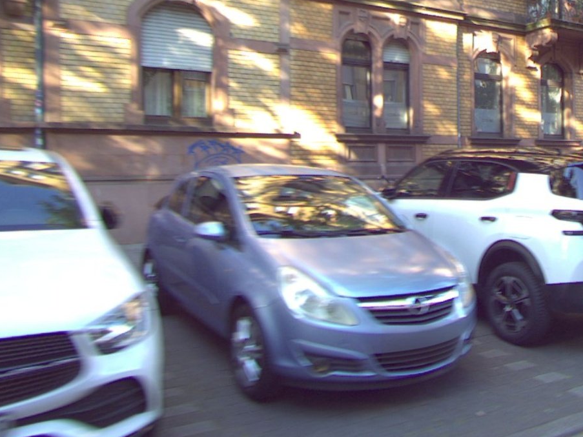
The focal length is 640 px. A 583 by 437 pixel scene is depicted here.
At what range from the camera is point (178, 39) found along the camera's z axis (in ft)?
36.7

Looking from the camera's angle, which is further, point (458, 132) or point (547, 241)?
point (458, 132)

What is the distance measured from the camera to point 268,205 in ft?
23.0

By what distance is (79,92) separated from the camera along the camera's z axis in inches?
411

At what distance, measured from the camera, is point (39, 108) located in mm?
10297

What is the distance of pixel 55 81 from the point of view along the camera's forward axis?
33.7 ft

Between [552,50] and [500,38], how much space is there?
1.77m

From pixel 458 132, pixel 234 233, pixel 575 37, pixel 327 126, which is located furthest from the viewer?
pixel 575 37

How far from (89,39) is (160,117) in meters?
1.58

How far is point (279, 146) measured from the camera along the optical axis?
11.8 metres

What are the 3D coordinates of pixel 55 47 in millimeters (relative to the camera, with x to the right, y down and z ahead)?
(-3500, -2506, 10263)

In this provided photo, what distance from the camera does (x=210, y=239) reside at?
5.14 m

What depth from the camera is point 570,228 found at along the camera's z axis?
4.94 metres

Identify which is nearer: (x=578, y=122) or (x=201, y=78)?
(x=201, y=78)

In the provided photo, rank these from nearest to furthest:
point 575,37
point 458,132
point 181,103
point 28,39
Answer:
point 28,39 → point 181,103 → point 458,132 → point 575,37

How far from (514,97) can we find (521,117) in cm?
51

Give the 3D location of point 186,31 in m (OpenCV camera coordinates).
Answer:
(-1.76, -3.08, 11.26)

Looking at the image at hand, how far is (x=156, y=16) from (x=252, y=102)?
2071 mm

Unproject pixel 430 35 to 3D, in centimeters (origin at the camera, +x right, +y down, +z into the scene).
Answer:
(294, -374, 1315)

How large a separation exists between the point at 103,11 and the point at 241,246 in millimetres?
7115

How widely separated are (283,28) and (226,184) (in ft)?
23.6

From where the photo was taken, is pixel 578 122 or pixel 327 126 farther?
pixel 578 122

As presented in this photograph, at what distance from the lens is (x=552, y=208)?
201 inches
